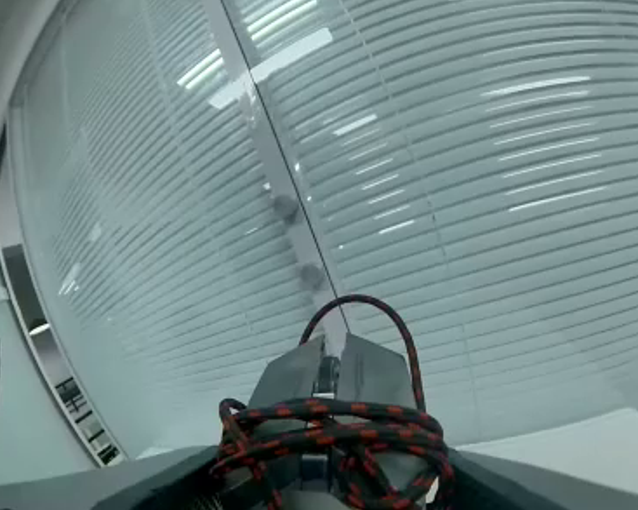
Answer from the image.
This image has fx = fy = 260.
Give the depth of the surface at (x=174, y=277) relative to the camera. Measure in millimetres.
About 529 mm from the camera.

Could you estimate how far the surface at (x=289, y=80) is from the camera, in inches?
The surface at (x=289, y=80) sits about 15 in away.

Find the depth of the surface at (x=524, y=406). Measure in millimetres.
320 mm, roughly.

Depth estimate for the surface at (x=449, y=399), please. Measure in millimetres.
365 mm, roughly.

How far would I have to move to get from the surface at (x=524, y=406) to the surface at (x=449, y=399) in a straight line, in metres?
I get 0.13 m.

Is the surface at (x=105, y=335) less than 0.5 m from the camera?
nope

